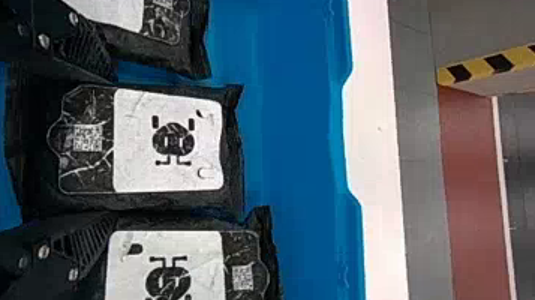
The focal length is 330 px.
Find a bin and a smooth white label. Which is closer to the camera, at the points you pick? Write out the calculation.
Bin: at (279, 42), depth: about 25.4 cm
Smooth white label: at (165, 264), depth: about 18.6 cm
Comparison: 18.6 < 25.4
Answer: smooth white label
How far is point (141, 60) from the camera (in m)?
0.207
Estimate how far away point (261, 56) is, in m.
0.266
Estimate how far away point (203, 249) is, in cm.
19.6
